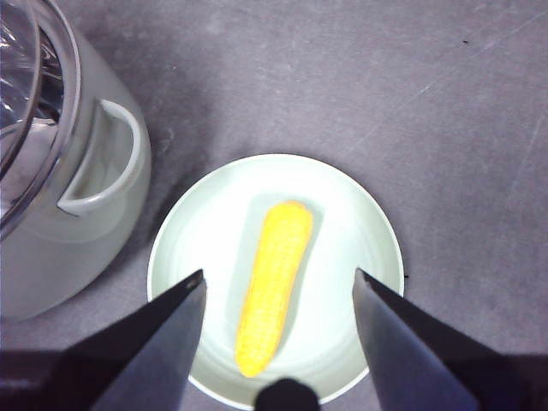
What's the actual width across the corn located at (275,282)?
=> around 3.3 centimetres
Please estimate the real-world length of the corn located at (275,282), taking its longest visible dimension.
=> around 13.5 centimetres
The plate located at (367,230) is how far from the camera?
=> around 32.3 centimetres
Give the depth of the corn located at (275,282) relative to the camera.
=> around 28.7 centimetres
